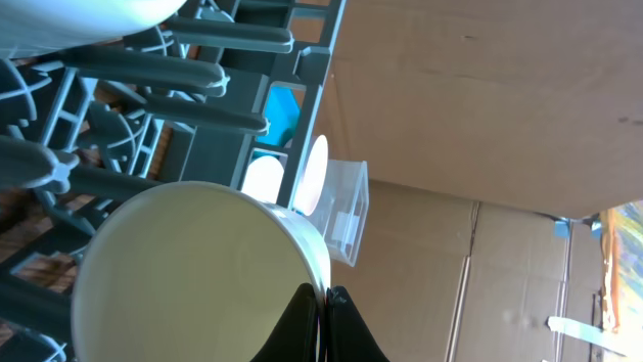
Prompt: Please tell me the depth of the surface at (184, 128) as seen from the camera.
Response: roughly 245mm

Prompt: Tell me if the surface at (214, 92) is beyond 90mm from the camera.
Response: yes

Prompt: Determine whether the surface at (543, 220) is positioned farther from the camera than the surface at (616, 100).
Response: yes

Prompt: What's the as-the-crow-flies distance from the surface at (169, 170) to the surface at (184, 128)?
Response: roughly 34mm

Prompt: At what distance from the camera does the surface at (556, 282) appear?
Response: roughly 1078mm

Prompt: depth from camera for the surface at (449, 80)
Response: roughly 594mm

